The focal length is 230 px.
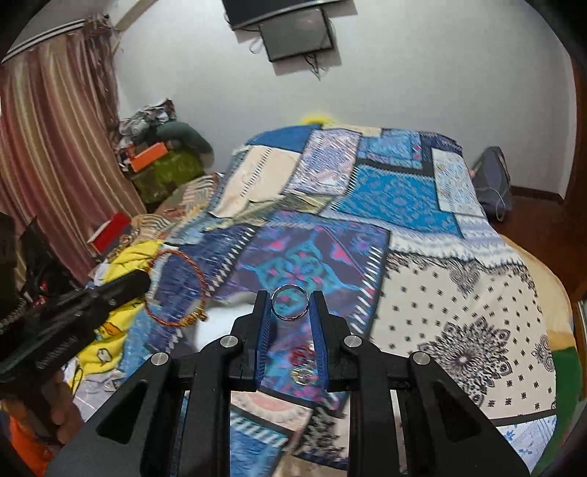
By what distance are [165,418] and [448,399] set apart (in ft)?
0.29

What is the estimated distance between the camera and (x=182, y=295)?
31.4 centimetres

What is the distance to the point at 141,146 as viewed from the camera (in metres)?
1.28

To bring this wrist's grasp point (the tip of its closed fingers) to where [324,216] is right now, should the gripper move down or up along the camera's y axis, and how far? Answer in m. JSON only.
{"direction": "up", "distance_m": 0.082}

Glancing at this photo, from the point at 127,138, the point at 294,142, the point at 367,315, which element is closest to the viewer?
the point at 367,315

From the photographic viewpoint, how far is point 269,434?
15.1 centimetres

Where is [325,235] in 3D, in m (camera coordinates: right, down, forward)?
(0.057, -0.011, 0.319)

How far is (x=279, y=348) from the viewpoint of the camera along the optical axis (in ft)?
0.75

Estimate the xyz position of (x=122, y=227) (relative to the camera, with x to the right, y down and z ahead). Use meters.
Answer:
(-0.940, -0.088, 1.057)

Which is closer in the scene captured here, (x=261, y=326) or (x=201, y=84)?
(x=261, y=326)

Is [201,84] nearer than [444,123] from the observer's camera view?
No

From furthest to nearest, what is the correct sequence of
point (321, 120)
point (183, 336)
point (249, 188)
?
point (321, 120) → point (249, 188) → point (183, 336)

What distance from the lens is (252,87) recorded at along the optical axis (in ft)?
4.07

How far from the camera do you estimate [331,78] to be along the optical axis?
1.07m

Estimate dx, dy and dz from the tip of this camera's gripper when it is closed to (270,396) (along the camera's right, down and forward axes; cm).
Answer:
(-1.7, 11.6, 5.7)

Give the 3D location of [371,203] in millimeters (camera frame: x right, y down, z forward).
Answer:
(184, -85, 463)

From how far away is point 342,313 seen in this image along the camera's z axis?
23.7cm

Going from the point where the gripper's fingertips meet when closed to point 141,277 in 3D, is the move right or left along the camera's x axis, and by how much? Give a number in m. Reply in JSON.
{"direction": "left", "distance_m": 0.110}

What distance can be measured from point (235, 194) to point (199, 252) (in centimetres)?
28.6

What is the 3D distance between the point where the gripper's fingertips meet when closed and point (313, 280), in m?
0.14

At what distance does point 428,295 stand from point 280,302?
177mm

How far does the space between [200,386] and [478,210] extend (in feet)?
1.95

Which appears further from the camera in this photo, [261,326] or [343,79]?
[343,79]

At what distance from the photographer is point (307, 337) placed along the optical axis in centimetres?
23.2

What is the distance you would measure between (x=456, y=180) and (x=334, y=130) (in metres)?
0.43

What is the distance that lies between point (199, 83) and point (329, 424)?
6.178ft

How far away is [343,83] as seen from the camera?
107.0cm
